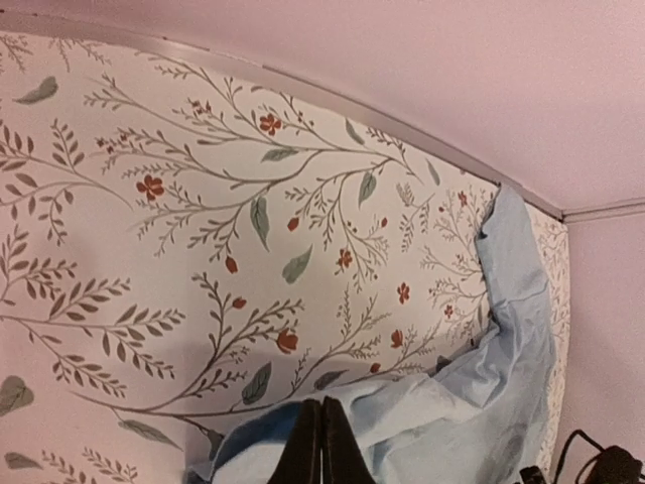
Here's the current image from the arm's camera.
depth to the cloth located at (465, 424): 0.327 m.
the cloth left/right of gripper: Right.
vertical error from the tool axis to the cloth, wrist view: 0.245 m down.
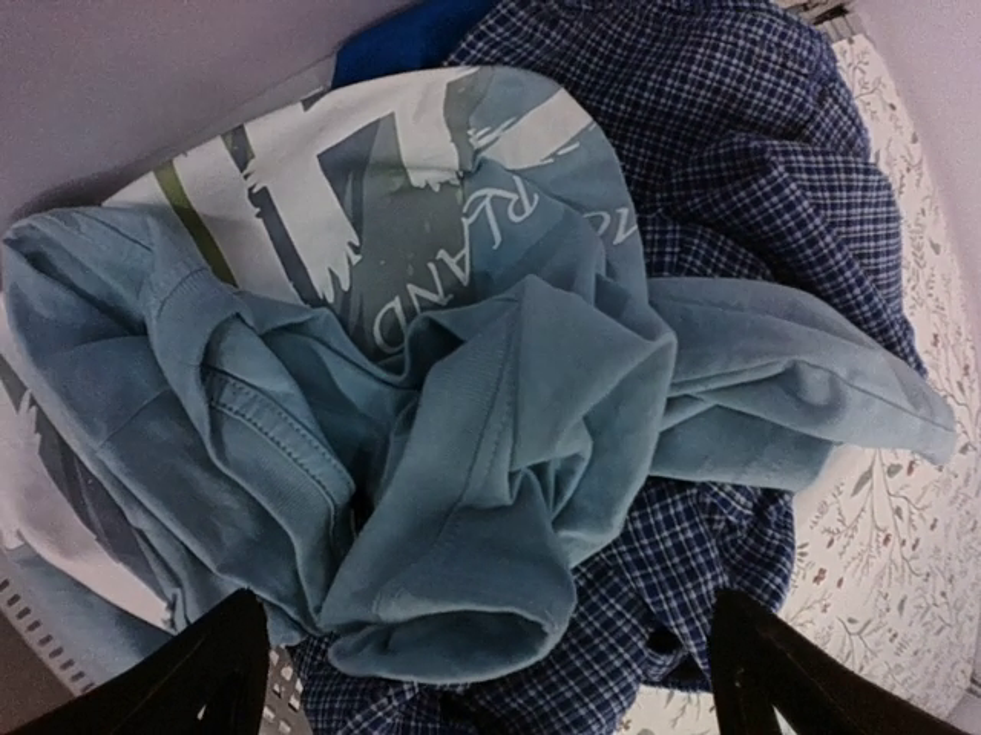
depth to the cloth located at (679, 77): 0.174 m.
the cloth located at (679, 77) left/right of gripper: Right.
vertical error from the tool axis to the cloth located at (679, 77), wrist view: 0.112 m up.
